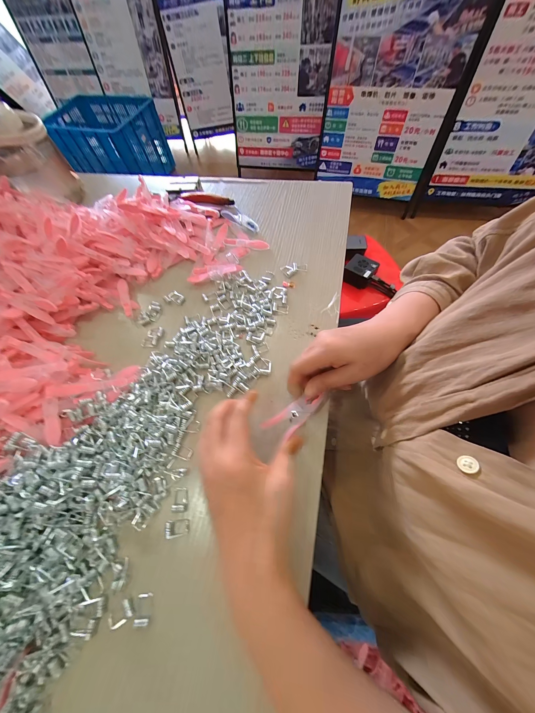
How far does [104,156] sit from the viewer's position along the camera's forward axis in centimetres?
159.6

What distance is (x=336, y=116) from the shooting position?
1221 millimetres

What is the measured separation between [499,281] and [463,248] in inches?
5.60

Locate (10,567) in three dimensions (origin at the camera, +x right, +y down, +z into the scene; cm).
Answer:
(-23.9, 19.7, 21.7)

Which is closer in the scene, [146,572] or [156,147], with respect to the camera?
[146,572]

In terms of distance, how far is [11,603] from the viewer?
210mm

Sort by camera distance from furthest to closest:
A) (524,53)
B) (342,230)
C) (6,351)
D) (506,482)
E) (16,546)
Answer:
(524,53), (342,230), (6,351), (16,546), (506,482)

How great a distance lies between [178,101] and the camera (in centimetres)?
172.3

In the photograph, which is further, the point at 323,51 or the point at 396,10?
the point at 323,51

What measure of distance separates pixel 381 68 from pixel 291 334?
5.318 ft

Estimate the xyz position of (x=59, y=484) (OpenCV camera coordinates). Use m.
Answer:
(-0.217, 0.134, 0.243)

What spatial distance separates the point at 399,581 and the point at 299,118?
201.0 cm

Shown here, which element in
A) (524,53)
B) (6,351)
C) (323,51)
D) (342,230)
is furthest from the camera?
(323,51)

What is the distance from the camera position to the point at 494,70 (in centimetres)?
103.5

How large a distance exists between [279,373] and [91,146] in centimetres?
224.1

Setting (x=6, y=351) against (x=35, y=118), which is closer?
(x=6, y=351)

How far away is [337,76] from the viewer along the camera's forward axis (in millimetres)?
1090

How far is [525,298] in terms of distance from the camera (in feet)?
0.540

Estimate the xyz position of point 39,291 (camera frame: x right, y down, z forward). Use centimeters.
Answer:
(-32.6, -9.4, 33.3)

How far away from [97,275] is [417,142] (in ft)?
5.371

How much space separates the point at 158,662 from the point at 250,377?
267mm

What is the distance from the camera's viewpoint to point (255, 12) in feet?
3.835

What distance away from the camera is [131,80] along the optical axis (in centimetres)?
174.9
